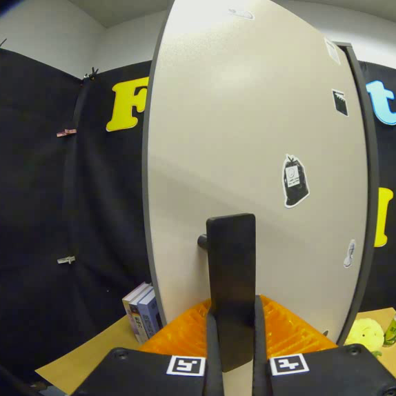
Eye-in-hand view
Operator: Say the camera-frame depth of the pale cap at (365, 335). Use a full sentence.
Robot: From where the picture was taken, the pale cap at (365, 335) is about 17.8 inches away.
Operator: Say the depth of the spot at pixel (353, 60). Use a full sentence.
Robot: From where the picture was taken, the spot at pixel (353, 60) is about 10.6 inches away.
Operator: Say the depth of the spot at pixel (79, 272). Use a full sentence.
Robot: From where the picture was taken, the spot at pixel (79, 272) is about 38.9 inches away.
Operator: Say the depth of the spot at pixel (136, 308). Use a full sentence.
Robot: From where the picture was taken, the spot at pixel (136, 308) is about 22.7 inches away.
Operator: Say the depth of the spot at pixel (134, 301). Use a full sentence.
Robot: From where the picture was taken, the spot at pixel (134, 301) is about 22.8 inches away.
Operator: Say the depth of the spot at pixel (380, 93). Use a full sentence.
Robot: From where the picture was taken, the spot at pixel (380, 93) is about 27.6 inches away.
